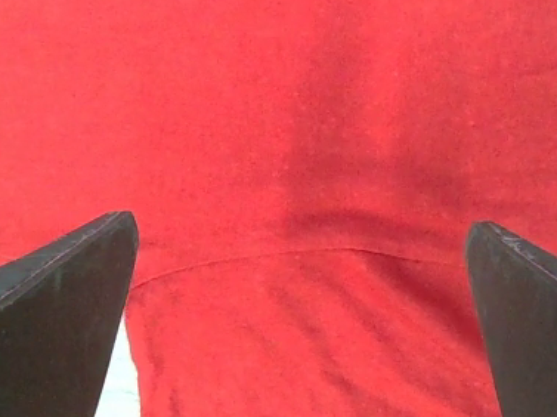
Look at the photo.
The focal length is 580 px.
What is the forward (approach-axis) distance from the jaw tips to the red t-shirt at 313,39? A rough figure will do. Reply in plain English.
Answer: Around 139 mm to go.
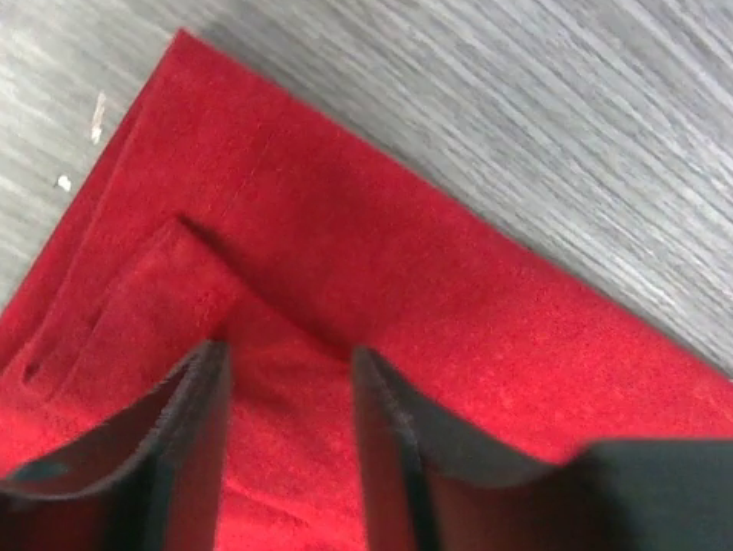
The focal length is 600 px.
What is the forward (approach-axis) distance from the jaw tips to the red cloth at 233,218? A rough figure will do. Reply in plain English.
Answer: Around 22 mm to go.
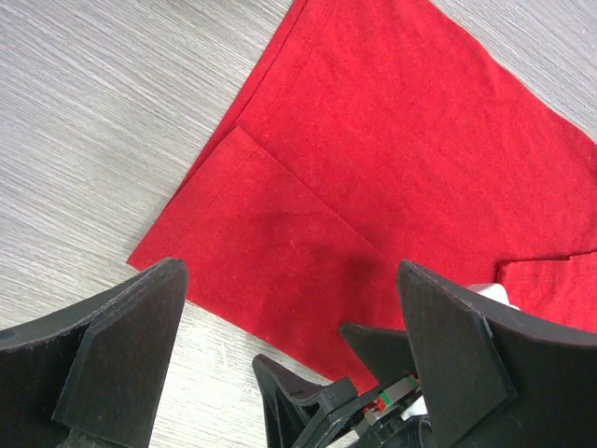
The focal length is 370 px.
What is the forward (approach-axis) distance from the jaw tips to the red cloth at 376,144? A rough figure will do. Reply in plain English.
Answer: Around 202 mm to go.
